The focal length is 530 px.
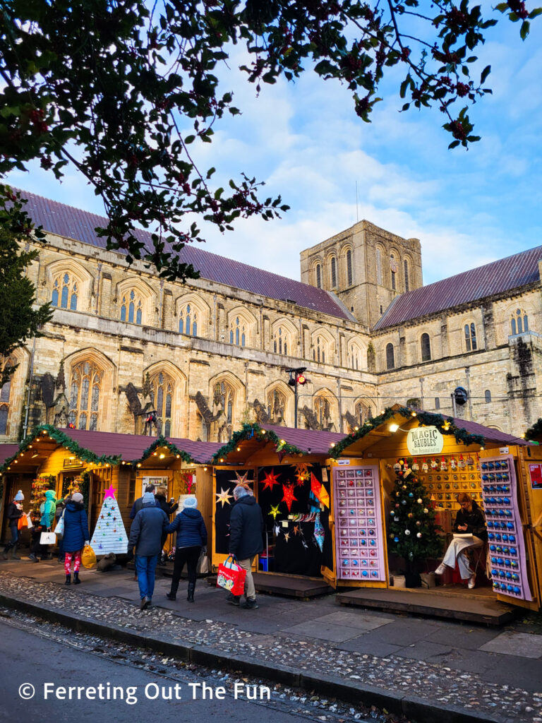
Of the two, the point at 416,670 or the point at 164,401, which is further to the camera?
the point at 164,401

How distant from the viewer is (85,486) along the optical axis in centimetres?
1407

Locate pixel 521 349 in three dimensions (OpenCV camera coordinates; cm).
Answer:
(1420, -70, 2988)

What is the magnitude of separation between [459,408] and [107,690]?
2951cm

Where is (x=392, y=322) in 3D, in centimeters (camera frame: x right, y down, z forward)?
(921, -296, 3981)

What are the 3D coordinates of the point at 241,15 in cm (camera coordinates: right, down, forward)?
(-24, -288, 438)

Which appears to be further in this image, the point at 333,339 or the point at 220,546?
the point at 333,339

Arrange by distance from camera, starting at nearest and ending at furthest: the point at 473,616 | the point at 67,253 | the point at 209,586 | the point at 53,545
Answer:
the point at 473,616 < the point at 209,586 < the point at 53,545 < the point at 67,253

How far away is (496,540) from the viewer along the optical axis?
755 centimetres

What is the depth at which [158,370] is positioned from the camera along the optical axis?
27094 millimetres

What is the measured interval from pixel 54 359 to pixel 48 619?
1745cm

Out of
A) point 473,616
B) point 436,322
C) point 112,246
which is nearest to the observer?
point 112,246

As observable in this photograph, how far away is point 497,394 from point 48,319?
25.2 metres

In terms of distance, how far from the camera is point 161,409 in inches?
1059

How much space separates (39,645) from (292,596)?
4.10 m

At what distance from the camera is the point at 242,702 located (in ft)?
14.8

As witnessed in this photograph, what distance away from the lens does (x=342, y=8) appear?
4184mm

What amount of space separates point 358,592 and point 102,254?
22.9 meters

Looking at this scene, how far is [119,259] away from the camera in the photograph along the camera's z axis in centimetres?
2742

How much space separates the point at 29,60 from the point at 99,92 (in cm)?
172

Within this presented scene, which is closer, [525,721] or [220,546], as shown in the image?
[525,721]

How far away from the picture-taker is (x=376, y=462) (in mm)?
9172

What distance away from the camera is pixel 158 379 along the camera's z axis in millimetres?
27234
